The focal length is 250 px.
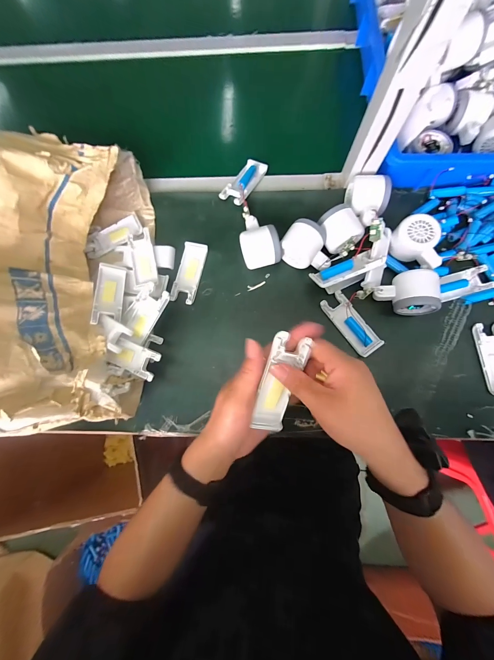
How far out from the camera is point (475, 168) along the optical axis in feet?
1.289

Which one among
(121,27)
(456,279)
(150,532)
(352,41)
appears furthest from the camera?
(121,27)

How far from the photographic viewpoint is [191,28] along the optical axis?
0.778 m

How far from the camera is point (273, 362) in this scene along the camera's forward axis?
0.815ft

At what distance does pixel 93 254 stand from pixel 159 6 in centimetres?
86.7

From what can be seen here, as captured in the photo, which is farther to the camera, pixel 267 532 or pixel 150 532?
pixel 267 532

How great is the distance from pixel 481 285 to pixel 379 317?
0.164m

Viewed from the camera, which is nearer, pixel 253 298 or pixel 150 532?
pixel 150 532

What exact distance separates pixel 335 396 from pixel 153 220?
413mm

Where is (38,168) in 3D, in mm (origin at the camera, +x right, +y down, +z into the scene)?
(-263, -203, 314)

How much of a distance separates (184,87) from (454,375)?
0.977 meters

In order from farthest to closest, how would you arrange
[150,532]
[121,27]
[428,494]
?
[121,27]
[150,532]
[428,494]

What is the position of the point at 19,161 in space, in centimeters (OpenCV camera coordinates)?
(-27.2, -20.1, 29.9)

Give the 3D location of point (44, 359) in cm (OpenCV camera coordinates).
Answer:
(-25.8, 3.8, 31.8)

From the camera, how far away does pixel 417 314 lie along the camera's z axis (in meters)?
0.378

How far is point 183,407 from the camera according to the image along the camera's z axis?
0.382 meters

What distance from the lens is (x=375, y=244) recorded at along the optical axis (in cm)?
37.2

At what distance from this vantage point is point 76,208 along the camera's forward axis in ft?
1.188

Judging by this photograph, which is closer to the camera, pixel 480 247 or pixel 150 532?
pixel 150 532

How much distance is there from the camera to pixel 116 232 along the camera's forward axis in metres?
0.440

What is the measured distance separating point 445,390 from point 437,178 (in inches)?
12.94

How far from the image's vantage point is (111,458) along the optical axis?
1.109 metres
